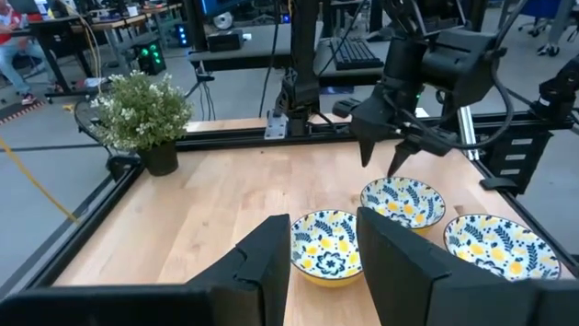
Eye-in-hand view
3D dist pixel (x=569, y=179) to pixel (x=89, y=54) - 518.8 centimeters.
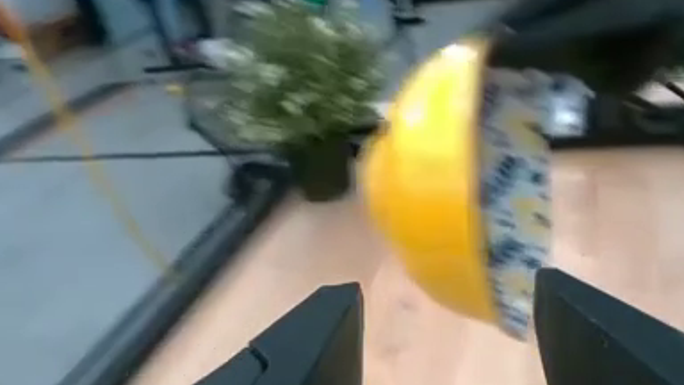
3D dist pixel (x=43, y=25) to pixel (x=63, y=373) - 464.4 centimeters.
